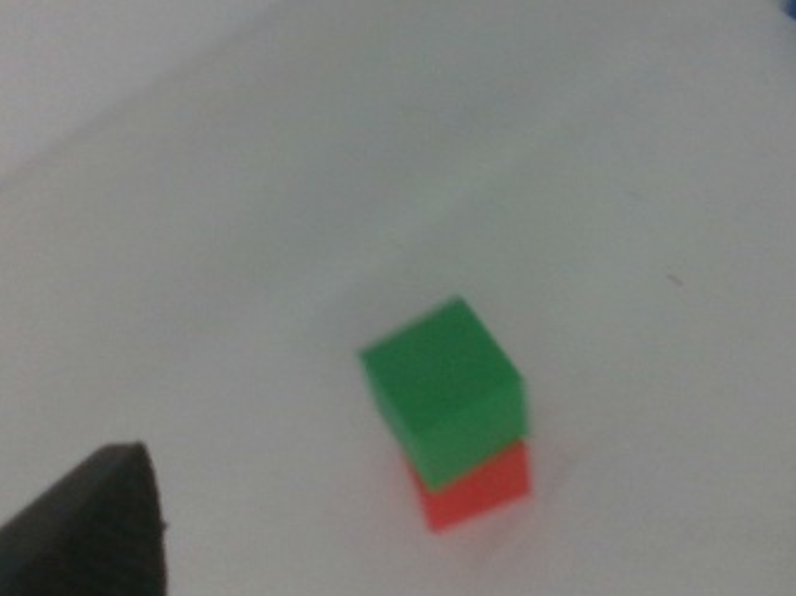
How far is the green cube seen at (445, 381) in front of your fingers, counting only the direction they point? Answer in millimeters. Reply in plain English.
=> 292mm along the approach axis.
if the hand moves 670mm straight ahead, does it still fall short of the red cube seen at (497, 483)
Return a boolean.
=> false
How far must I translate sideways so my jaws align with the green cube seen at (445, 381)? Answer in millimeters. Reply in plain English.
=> I'd say 9mm left.
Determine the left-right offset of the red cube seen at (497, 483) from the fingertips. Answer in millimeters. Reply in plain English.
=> Should be 15mm right.
